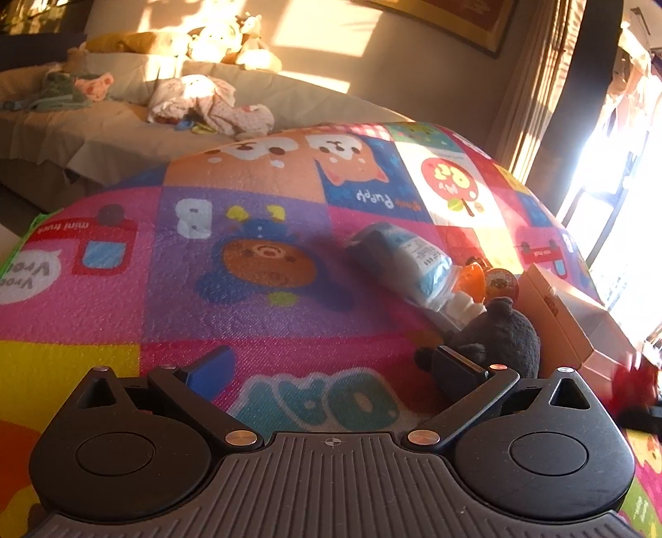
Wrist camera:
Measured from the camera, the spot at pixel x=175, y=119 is 35.7 in away.
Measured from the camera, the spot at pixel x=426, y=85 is 47.7 in away.
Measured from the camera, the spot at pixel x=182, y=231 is 10.1 in away.
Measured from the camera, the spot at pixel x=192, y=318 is 7.2 in away.
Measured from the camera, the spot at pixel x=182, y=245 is 9.7 in away.
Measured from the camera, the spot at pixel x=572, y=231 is 102.6 in away.
